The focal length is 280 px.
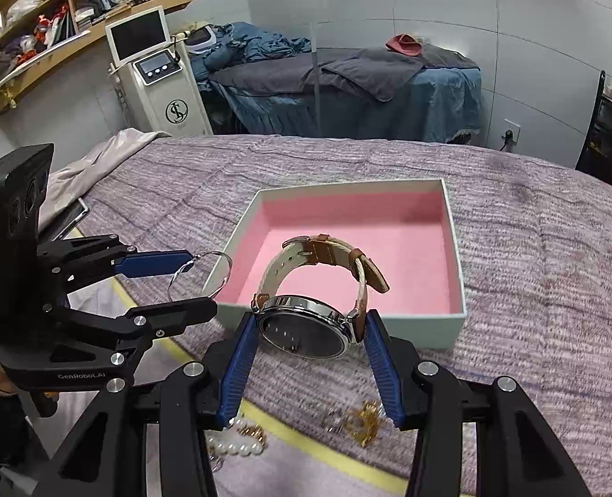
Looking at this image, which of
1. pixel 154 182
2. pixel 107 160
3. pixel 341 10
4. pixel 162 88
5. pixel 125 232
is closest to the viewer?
pixel 125 232

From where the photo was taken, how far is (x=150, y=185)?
1.593 ft

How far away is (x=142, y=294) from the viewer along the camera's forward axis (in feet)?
0.955

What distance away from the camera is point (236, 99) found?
4.602 feet

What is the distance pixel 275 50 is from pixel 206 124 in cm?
62.8

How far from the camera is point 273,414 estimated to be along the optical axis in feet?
0.580

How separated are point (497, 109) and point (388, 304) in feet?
4.182

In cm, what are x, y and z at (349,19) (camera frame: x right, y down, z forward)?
(25.8, -141.7, 125.2)

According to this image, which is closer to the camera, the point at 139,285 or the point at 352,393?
the point at 352,393

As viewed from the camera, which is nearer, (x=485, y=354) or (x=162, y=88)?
(x=485, y=354)

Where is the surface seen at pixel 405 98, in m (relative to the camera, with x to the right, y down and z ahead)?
(0.295, -0.447, 0.694)

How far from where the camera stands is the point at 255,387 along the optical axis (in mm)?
196

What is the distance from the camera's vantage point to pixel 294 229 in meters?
0.318

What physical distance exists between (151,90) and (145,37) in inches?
15.78

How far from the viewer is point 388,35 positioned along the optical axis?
114.2 centimetres

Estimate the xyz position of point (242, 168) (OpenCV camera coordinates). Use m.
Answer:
(-0.106, -0.133, 0.439)

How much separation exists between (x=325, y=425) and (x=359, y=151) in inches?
15.01

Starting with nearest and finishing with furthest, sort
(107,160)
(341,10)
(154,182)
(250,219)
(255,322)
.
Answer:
1. (255,322)
2. (250,219)
3. (154,182)
4. (107,160)
5. (341,10)

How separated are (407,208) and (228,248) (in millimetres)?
181

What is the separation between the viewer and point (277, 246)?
0.306 m

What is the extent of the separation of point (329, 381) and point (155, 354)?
176 mm

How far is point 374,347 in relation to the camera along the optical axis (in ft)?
0.320

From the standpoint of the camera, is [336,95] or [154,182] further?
[336,95]
